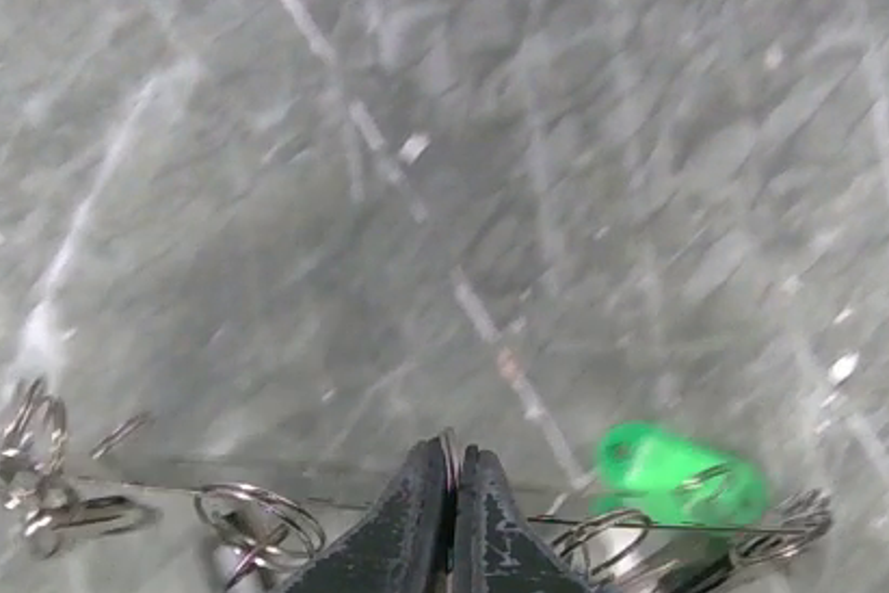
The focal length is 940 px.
[request] Is the green tag too wide to fit between gripper fingers opened all the way to 1.5 inches? Yes or no?
[reply] no
[request] Camera stays still; the green tag moves. Right or left to be horizontally centred?
[reply] left
